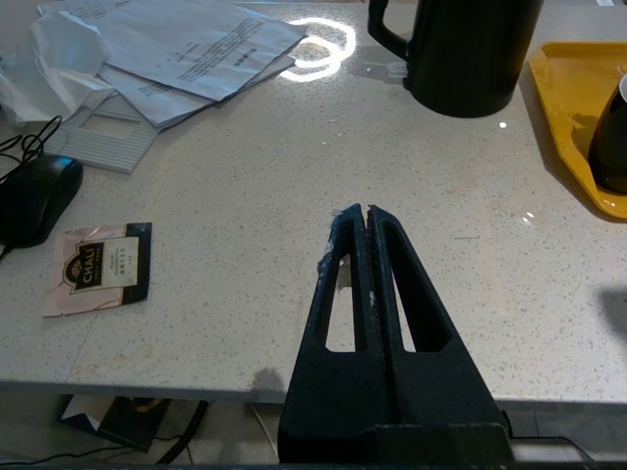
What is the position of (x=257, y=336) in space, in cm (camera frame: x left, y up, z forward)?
(4.7, -8.8, 36.5)

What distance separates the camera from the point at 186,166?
481mm

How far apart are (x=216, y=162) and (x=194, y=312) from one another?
0.183 meters

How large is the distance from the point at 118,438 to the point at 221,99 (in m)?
0.827

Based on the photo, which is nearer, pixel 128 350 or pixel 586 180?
pixel 128 350

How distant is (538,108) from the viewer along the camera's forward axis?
52.2 centimetres

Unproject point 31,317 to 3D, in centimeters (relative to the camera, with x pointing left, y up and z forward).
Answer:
(25.5, -7.5, 38.6)

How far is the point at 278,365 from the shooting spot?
13.79 inches

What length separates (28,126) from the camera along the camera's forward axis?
517mm

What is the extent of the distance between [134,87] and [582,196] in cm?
54.9

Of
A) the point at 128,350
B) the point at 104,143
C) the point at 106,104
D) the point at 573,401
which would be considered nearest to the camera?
the point at 573,401

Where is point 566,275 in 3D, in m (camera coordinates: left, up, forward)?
(-0.239, -0.038, 0.387)

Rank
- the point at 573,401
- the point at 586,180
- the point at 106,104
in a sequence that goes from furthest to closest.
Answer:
the point at 106,104 > the point at 586,180 > the point at 573,401

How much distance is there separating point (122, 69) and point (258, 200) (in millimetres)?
298

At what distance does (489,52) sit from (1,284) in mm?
550

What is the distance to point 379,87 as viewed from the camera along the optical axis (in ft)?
1.831

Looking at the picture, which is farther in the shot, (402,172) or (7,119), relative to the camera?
(7,119)

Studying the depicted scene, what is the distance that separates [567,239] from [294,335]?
28.5cm

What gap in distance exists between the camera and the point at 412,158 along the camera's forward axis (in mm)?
481

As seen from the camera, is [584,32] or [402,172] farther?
[584,32]

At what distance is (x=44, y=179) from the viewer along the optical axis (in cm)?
44.3

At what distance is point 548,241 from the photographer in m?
0.410

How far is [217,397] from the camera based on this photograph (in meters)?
0.352
